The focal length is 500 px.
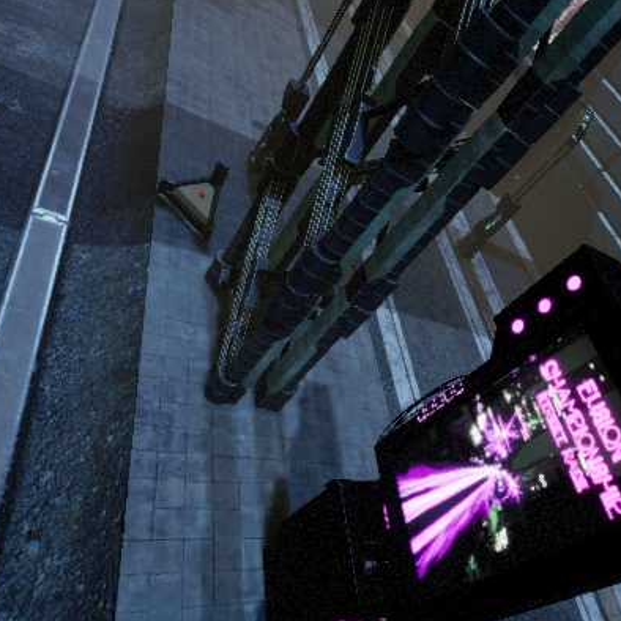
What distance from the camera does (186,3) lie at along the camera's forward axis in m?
17.5

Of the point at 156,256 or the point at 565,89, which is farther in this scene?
the point at 156,256

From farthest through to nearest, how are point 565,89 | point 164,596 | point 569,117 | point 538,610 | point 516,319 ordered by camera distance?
point 569,117
point 538,610
point 164,596
point 565,89
point 516,319

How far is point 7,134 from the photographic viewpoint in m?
11.5

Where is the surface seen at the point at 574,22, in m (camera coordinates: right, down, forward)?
(2.44, -2.64, 4.48)

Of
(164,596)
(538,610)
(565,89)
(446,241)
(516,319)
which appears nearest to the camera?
(516,319)

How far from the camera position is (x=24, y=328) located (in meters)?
8.21

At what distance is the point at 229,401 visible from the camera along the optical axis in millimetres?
8580

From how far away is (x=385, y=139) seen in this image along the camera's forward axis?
1940 centimetres

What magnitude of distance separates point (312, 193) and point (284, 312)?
9.39 feet

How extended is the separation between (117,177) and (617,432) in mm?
11396

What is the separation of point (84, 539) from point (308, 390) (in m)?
4.33

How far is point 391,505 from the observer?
5313 millimetres

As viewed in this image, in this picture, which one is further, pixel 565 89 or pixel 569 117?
pixel 569 117

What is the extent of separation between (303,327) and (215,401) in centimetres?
296

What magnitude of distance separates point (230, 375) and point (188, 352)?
1.27 m

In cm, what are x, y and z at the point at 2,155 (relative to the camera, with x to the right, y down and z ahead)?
(-625, -316, 1109)

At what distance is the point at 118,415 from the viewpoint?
8.04m

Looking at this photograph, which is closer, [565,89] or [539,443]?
[539,443]

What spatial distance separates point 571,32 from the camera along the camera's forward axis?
14.7 feet

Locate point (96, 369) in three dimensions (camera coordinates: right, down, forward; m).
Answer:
(-3.50, 1.00, 8.73)

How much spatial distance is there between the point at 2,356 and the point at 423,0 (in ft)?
113

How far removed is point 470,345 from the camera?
13.6m
